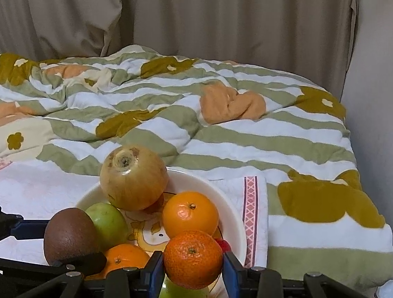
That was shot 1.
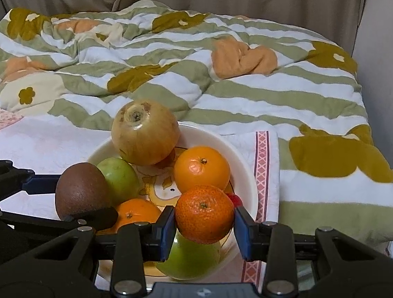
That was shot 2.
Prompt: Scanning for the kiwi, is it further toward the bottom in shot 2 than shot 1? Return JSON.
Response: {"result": "no"}

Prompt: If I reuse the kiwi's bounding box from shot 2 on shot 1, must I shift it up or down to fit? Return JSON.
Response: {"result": "down"}

